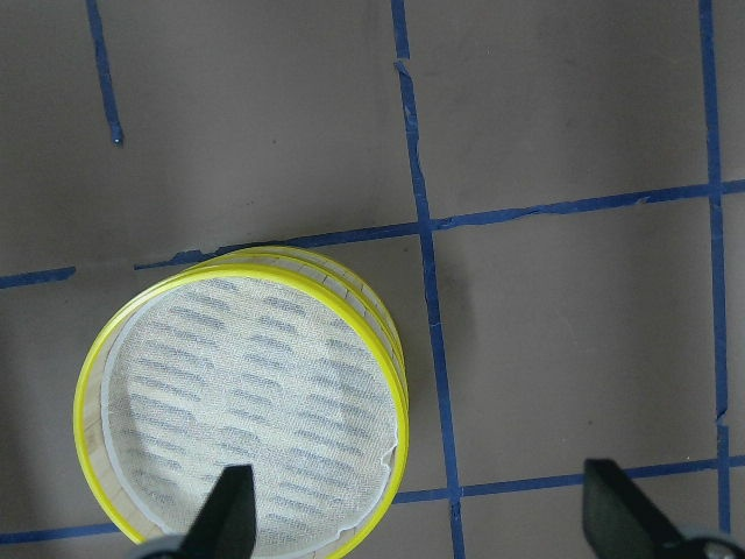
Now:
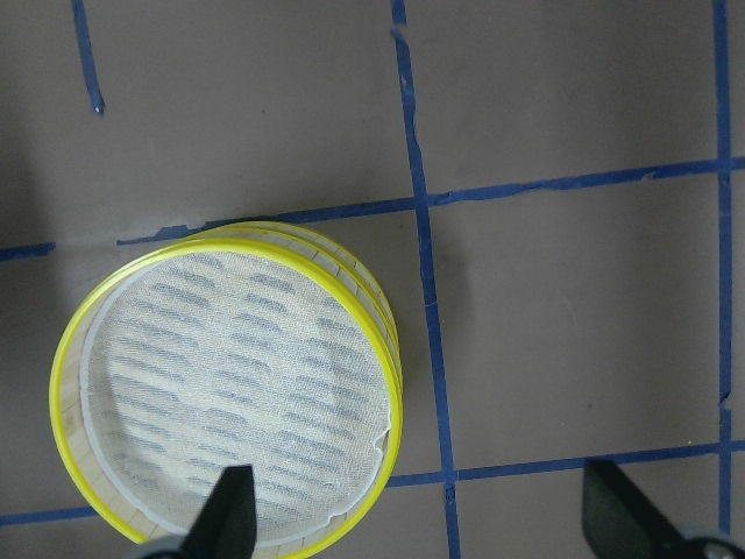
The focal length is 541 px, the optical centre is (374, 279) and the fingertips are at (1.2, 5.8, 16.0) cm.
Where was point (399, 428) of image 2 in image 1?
[406, 445]
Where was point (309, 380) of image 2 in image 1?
[318, 398]
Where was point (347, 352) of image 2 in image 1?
[355, 371]
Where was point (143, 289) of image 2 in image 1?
[161, 312]
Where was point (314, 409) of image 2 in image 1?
[324, 426]
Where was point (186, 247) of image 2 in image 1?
[203, 273]
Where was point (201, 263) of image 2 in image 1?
[217, 288]
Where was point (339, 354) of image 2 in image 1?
[347, 373]
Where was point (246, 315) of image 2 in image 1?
[259, 336]
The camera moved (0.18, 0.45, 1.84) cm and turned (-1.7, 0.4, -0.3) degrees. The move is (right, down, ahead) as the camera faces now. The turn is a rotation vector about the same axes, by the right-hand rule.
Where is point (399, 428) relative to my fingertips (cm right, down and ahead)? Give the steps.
Match in image 1: (406, 445)
Lens distortion: small
Corrected for the turn = (406, 445) rotated by (1.7, -0.4, 0.3) degrees = (401, 428)
Parallax in x = 401 - 399 = 2 px, too small to triangulate
Estimated depth ~ 33.3 cm
Right of the camera = (x - centre x) * depth / focal length = (399 - 374) * 33.3 / 541 = 1.5 cm
Down from the camera = (y - centre y) * depth / focal length = (428 - 279) * 33.3 / 541 = 9.2 cm
Offset = (right, down, depth) - fingertips = (1.5, 9.2, 33.3) - (1.2, 5.8, 16.0) = (0.3, 3.4, 17.3) cm
Between the fingers? no
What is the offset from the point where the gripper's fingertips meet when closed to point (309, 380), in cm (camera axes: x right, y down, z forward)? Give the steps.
Match in image 1: (318, 398)
Lens distortion: small
Corrected for the turn = (318, 398) rotated by (1.7, -0.4, 0.3) degrees = (314, 381)
Parallax in x = 314 - 309 = 5 px, too small to triangulate
Estimated depth ~ 36.7 cm
Right of the camera = (x - centre x) * depth / focal length = (309 - 374) * 36.7 / 541 = -4.4 cm
Down from the camera = (y - centre y) * depth / focal length = (380 - 279) * 36.7 / 541 = 6.9 cm
Offset = (right, down, depth) - fingertips = (-4.4, 6.9, 36.7) - (1.2, 5.8, 16.0) = (-5.6, 1.1, 20.7) cm
Between the fingers? no
